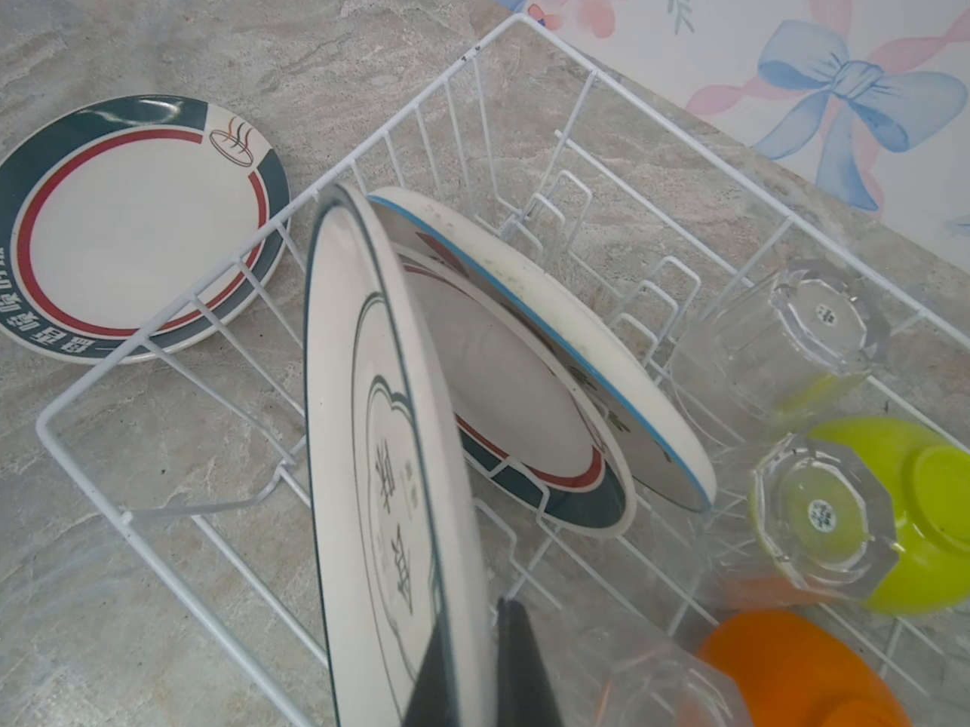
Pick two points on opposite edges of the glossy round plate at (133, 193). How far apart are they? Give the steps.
Physical size: about 15.6 cm
Opposite edges: (43, 127), (180, 293)
Size in pixels = sqrt((180 - 43)^2 + (293 - 127)^2) = 215 px
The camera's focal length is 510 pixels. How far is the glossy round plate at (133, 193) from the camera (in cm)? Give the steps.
Distance = focal length * physical size / size in pixels = 510 * 15.6 / 215 = 37.0 cm
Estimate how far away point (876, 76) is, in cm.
38.6
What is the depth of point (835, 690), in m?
0.237
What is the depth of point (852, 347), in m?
0.261
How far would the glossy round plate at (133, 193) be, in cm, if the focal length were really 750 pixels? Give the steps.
Distance = focal length * physical size / size in pixels = 750 * 15.6 / 215 = 54.4 cm
